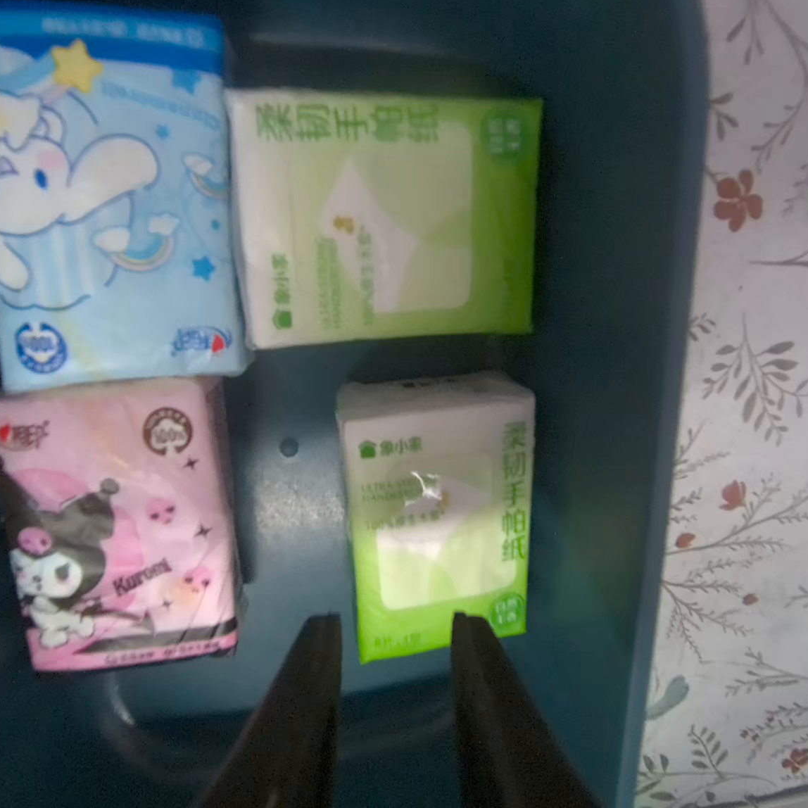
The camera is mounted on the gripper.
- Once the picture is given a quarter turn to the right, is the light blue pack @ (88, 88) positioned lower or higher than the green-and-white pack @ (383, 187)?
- higher
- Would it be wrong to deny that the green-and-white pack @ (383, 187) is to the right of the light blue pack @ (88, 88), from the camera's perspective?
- yes
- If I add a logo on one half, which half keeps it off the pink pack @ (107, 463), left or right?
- right
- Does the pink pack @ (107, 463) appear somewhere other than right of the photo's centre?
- yes
